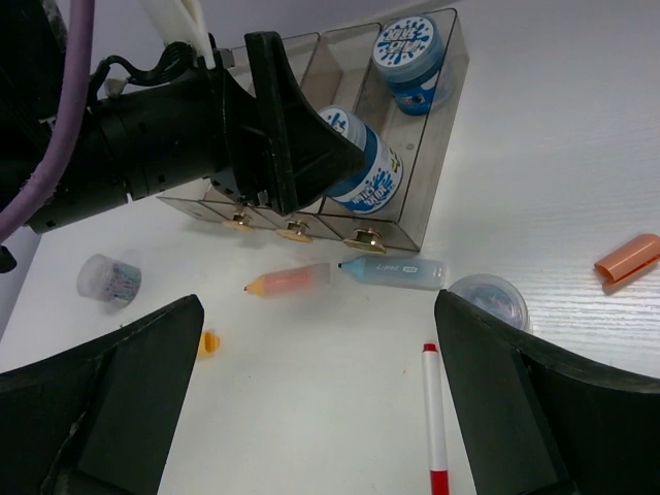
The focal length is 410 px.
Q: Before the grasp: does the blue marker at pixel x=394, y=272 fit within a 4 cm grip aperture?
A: Yes
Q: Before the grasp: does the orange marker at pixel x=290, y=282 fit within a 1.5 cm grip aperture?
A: No
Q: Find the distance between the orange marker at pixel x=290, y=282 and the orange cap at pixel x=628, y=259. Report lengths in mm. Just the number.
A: 283
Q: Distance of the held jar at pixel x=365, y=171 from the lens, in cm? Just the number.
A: 30.2
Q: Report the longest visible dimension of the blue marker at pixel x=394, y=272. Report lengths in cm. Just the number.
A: 10.3
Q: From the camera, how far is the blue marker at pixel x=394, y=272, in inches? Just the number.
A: 14.2
